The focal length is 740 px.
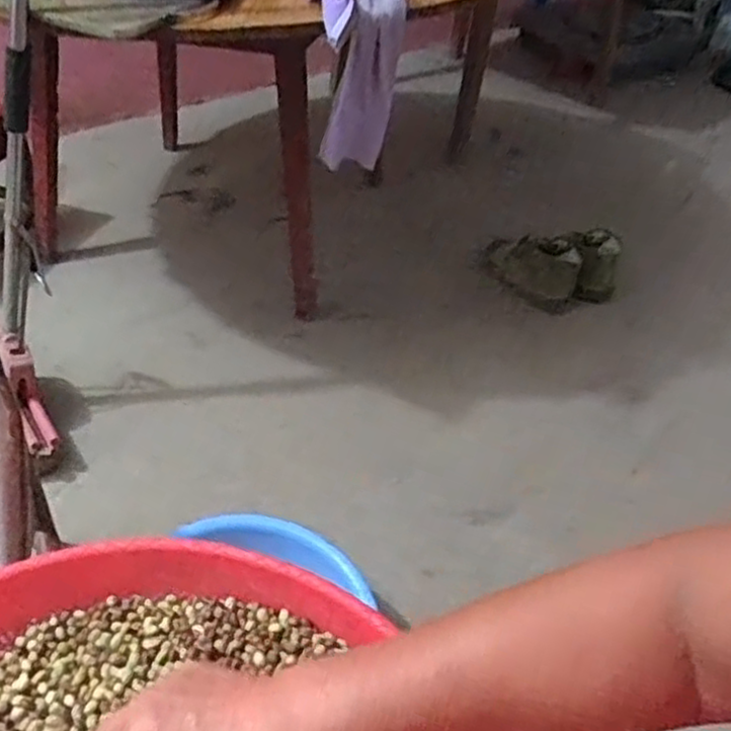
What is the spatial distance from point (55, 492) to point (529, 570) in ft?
2.27

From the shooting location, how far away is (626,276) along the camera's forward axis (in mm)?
1636

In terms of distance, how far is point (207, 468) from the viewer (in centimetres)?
107.4

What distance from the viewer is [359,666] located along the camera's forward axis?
1.311ft

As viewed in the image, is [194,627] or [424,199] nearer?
[194,627]

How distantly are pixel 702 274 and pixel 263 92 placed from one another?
1.24m

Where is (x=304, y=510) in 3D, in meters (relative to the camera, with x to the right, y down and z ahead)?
(-0.095, 0.216, 1.095)

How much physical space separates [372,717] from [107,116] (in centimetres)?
200.7

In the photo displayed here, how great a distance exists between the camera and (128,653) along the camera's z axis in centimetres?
49.8

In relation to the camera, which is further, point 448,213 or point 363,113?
point 448,213

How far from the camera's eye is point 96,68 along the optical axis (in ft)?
6.16

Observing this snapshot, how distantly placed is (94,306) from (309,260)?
45.3cm

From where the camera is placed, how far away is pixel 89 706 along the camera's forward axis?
18.43 inches

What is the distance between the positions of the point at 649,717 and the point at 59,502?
85.5cm

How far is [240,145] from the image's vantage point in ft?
6.23

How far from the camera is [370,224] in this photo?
1548 mm

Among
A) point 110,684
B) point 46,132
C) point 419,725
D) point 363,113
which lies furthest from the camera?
point 46,132

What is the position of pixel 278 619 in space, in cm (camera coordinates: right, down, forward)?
(-6.4, 18.2, 52.3)

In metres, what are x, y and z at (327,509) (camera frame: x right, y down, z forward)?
(-0.061, 0.216, 1.103)

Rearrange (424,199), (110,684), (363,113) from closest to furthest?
(110,684) < (363,113) < (424,199)

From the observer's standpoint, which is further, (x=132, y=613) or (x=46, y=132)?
(x=46, y=132)

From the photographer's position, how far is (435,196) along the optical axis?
1.54 m

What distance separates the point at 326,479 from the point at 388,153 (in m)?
0.67
